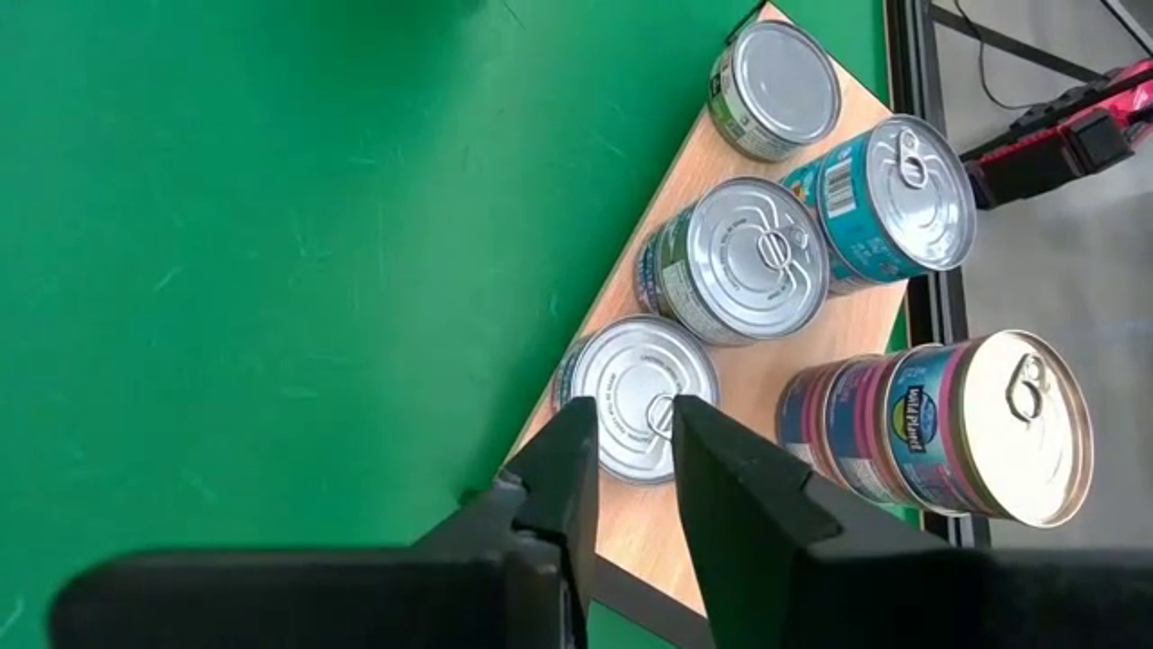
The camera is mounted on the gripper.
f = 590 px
Prompt: Planning a pinch grasp: is the tin at (775, 87) narrower than the 20 cm finger gap?
Response: Yes

